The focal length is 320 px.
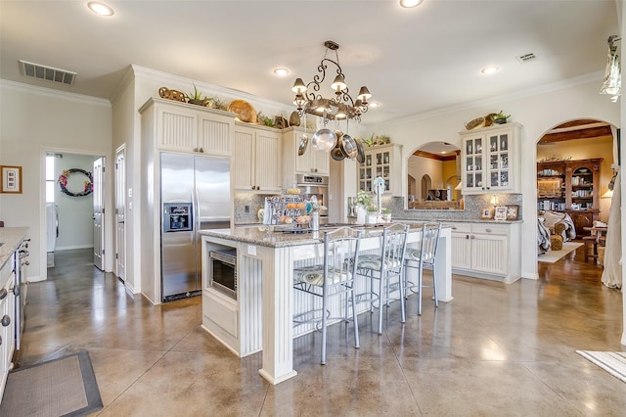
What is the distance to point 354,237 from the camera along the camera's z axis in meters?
2.57

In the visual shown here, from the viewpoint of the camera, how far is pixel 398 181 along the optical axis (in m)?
6.51

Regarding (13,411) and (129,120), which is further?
(129,120)

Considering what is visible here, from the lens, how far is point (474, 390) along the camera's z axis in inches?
79.4

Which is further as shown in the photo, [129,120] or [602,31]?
[129,120]

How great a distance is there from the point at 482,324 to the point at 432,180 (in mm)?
9191

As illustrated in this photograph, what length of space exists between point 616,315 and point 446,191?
6015mm

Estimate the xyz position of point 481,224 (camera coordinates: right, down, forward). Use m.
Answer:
(2.62, 0.25, 5.00)

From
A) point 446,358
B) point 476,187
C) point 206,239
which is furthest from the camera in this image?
point 476,187

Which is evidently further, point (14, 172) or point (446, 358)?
point (14, 172)

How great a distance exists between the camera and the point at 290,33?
3260 mm

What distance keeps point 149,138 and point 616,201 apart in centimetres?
616

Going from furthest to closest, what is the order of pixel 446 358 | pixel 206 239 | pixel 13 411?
pixel 206 239 → pixel 446 358 → pixel 13 411

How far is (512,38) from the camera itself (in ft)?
11.1

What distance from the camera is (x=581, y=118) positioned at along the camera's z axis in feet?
15.0

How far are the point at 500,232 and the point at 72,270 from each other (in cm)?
694

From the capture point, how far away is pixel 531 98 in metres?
4.95

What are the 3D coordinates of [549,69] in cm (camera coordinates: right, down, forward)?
(307, -181, 418)

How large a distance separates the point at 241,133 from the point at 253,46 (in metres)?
1.57

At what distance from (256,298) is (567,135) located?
10.3 metres

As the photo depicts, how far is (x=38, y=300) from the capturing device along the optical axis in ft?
12.6

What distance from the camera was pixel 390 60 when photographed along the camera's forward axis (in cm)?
389

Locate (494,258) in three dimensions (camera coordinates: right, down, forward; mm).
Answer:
(2722, 756, 4836)
